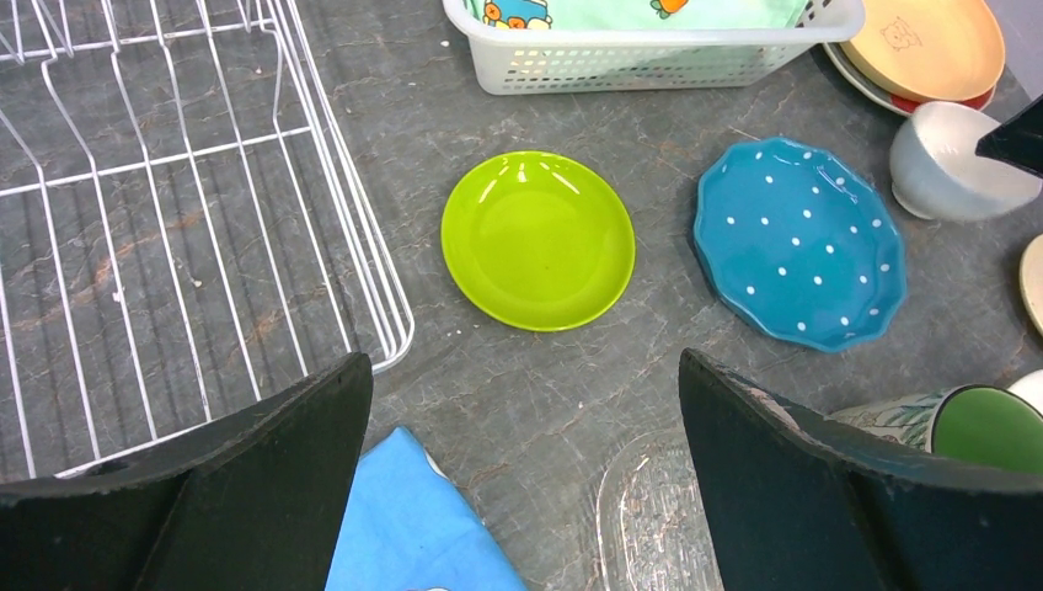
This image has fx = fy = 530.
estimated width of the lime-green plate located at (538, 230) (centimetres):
15.0
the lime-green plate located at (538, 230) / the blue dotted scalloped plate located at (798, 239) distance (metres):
0.231
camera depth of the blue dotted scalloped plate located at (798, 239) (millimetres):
461
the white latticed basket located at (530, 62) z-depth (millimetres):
402
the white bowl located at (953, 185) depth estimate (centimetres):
43.8
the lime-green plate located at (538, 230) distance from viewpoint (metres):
0.421
